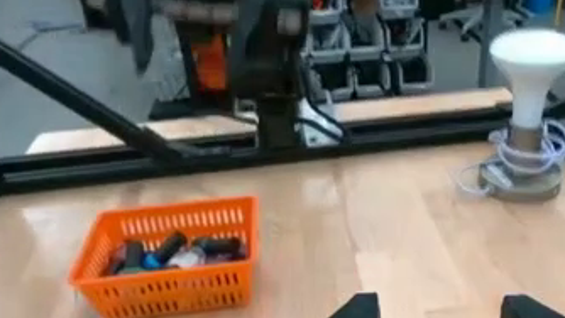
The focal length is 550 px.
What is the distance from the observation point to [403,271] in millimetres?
506

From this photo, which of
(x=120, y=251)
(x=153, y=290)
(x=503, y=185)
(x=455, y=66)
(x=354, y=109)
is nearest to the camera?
(x=153, y=290)

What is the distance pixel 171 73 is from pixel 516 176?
2.70m

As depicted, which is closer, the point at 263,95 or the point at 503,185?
the point at 503,185

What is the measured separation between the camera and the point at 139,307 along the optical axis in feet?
1.59

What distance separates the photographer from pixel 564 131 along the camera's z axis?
0.61 metres

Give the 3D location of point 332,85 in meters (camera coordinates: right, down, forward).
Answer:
(0.212, -0.299, 2.288)

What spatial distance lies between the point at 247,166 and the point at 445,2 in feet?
9.83

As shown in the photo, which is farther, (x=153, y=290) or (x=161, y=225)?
(x=161, y=225)

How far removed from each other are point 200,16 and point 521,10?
12.550 ft

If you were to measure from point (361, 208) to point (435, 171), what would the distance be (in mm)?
123

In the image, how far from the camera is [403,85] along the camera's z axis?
2.38 metres

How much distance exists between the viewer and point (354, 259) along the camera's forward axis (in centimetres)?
53.3

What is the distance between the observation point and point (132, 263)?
521 mm

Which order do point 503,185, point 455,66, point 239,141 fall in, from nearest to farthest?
point 503,185
point 239,141
point 455,66

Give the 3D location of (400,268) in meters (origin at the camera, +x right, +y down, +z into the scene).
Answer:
(0.113, 0.105, 0.510)

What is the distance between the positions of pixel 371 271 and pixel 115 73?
330.8 cm

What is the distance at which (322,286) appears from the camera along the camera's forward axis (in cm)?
50.3

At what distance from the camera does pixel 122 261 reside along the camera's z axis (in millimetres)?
528

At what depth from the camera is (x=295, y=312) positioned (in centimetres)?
47.8

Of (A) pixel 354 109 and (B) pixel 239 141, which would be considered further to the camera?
(A) pixel 354 109

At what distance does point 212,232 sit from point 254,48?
0.19m

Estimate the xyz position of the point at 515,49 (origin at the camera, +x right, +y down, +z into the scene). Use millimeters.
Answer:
(236, -112, 537)
